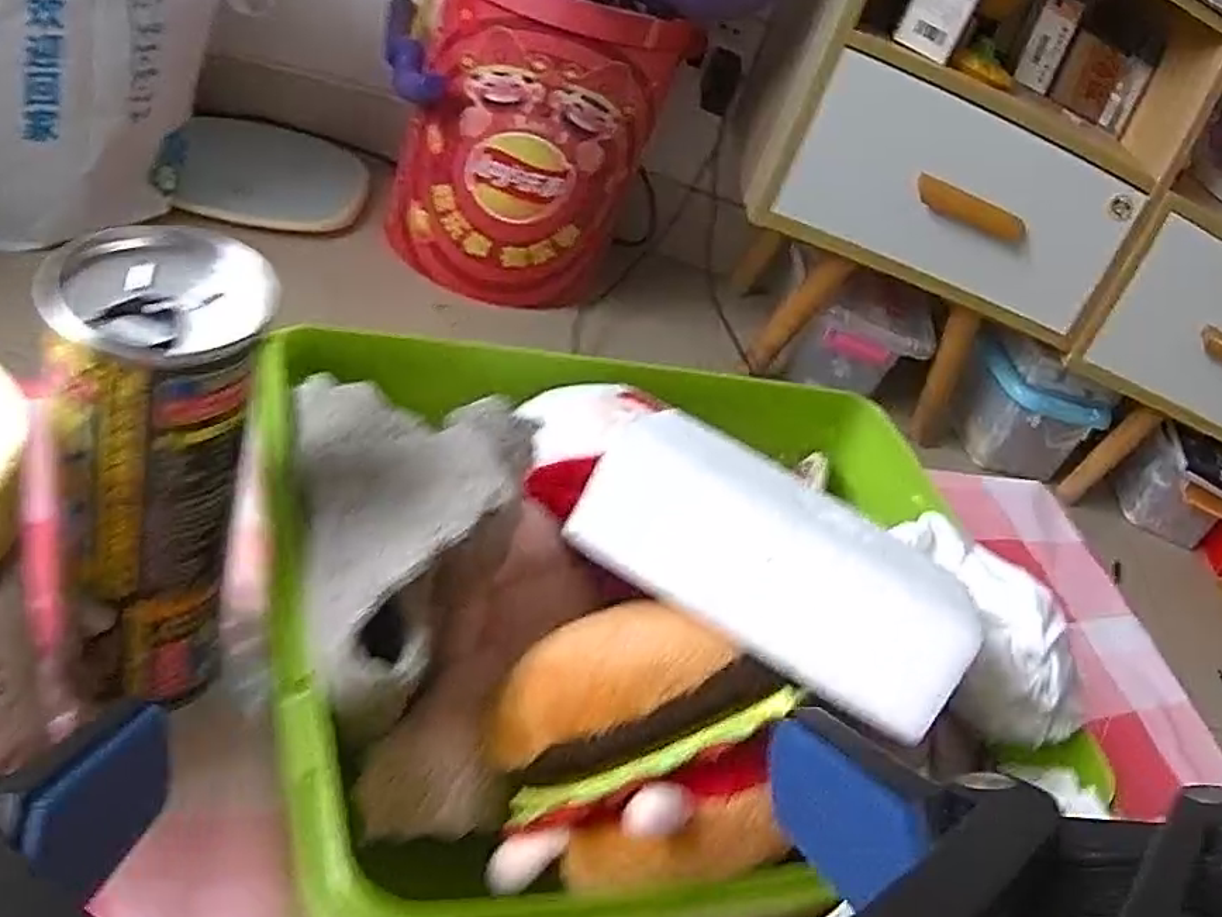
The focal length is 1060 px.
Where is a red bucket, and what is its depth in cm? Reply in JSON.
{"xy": [514, 172], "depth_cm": 103.3}
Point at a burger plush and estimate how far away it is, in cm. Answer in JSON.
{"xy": [631, 724], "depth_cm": 22.8}
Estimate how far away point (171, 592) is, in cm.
26.7
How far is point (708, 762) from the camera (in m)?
0.226
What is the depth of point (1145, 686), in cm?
43.9
